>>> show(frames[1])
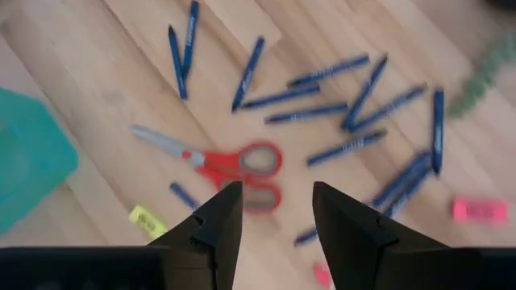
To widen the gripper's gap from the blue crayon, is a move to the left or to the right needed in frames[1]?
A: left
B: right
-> A
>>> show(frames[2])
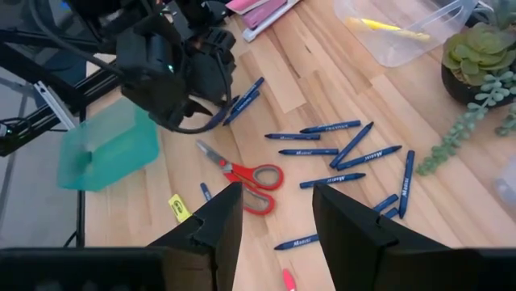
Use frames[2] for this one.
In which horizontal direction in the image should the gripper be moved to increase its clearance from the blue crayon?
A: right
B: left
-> B
